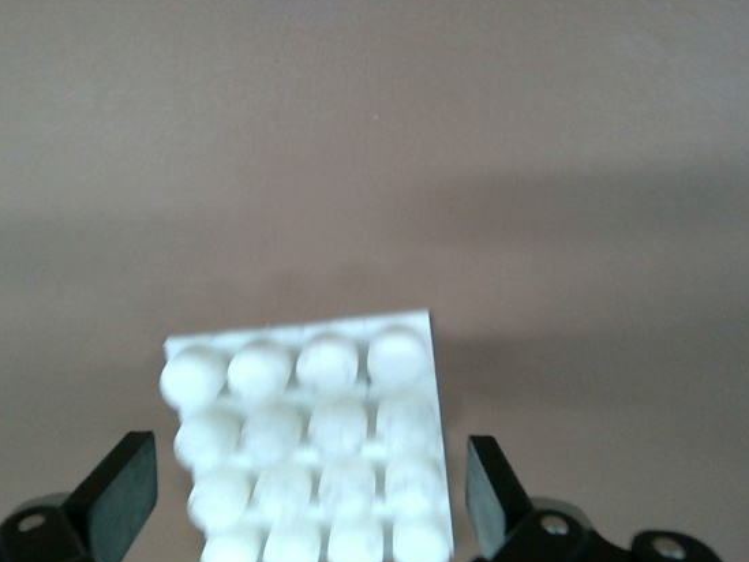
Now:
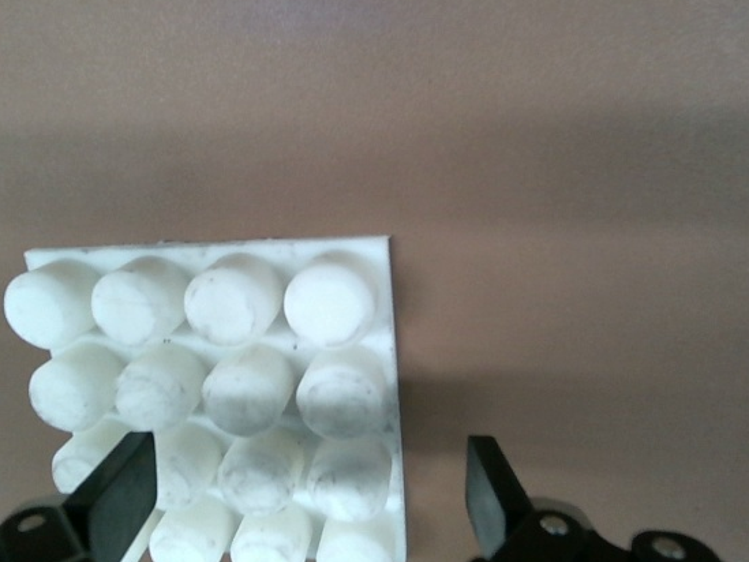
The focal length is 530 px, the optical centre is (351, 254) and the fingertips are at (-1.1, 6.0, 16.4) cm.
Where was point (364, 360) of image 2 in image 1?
[420, 399]
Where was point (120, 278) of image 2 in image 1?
[251, 355]
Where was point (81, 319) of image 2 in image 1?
[215, 388]
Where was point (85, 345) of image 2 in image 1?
[213, 407]
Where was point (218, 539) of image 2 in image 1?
[317, 547]
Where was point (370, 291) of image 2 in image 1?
[423, 349]
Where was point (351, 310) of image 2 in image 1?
[413, 363]
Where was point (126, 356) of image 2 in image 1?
[242, 412]
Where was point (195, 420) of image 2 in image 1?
[300, 454]
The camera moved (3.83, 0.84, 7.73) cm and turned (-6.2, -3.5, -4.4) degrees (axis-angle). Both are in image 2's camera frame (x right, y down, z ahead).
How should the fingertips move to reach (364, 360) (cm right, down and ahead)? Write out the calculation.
Match in image 1: (420, 399)
Lens distortion: small
With the camera's turn undone = (420, 399) rotated by (6.2, 3.5, 4.4) degrees = (442, 346)
Parallax in x = 442 - 364 = 78 px
Pixels from centre = 442 - 351 = 91 px
Depth = (focal length · move right - pixels from centre · move ahead) / parallax = (530 · 3.83 - 91 · 7.73) / 78 = (2029.9 - 703.43) / 78 = 1326.47 / 78 = 17.0 cm
Right of the camera = (x - centre x) · depth / focal length = (364 - 351) · 17.0 / 530 = 0.4 cm
Down from the camera = (y - centre y) · depth / focal length = (360 - 254) · 17.0 / 530 = 3.4 cm
Offset = (right, down, depth) - fingertips = (0.4, 3.4, 17.0) - (-1.1, 6.0, 16.4) = (1.5, -2.6, 0.6) cm
Would the fingertips close on that exact spot? no
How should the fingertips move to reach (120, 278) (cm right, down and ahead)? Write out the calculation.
Match in image 1: (251, 355)
Lens distortion: small
With the camera's turn undone = (251, 355) rotated by (6.2, 3.5, 4.4) degrees = (280, 289)
Parallax in x = 280 - 120 = 160 px
Pixels from centre = 280 - 351 = -71 px
Depth = (focal length · move right - pixels from centre · move ahead) / parallax = (530 · 3.83 - (-71) · 7.73) / 160 = (2029.9 - (-548.83)) / 160 = 2578.73 / 160 = 16.1 cm
Right of the camera = (x - centre x) · depth / focal length = (120 - 351) · 16.1 / 530 = -7.0 cm
Down from the camera = (y - centre y) · depth / focal length = (278 - 254) · 16.1 / 530 = 0.7 cm
Offset = (right, down, depth) - fingertips = (-7.0, 0.7, 16.1) - (-1.1, 6.0, 16.4) = (-5.9, -5.3, -0.3) cm
Would the fingertips close on that exact spot? no
